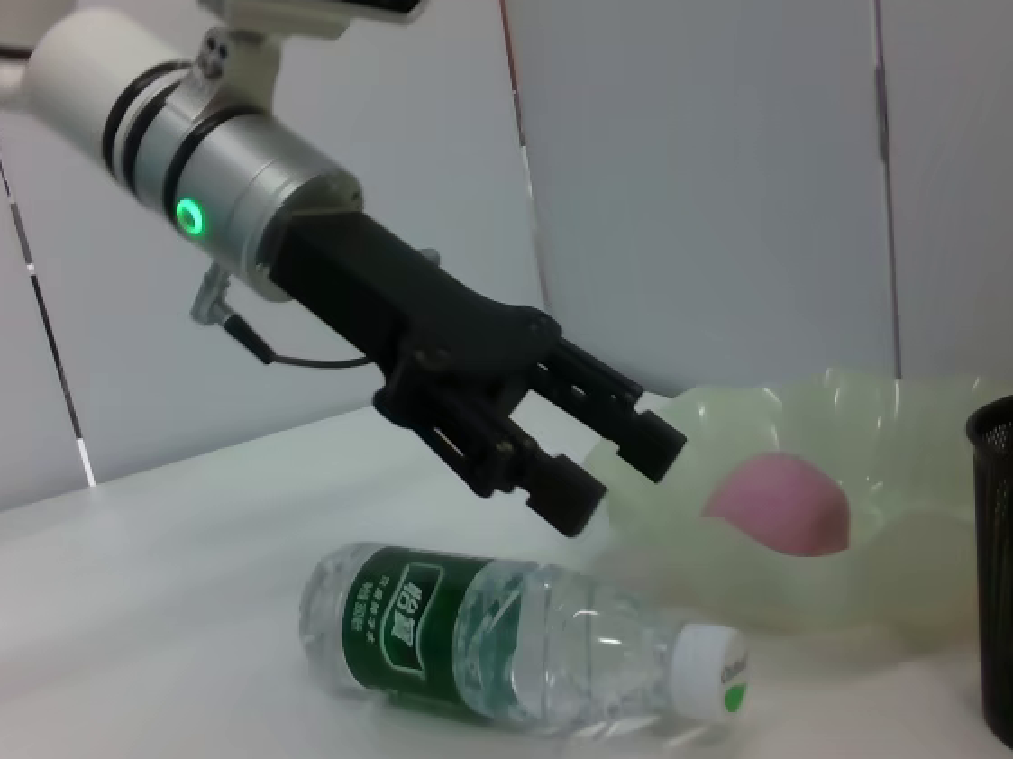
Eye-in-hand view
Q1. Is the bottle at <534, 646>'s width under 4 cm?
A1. No

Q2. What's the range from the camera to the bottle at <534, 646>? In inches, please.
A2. 15.4 in

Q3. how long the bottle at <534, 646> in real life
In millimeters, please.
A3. 179 mm

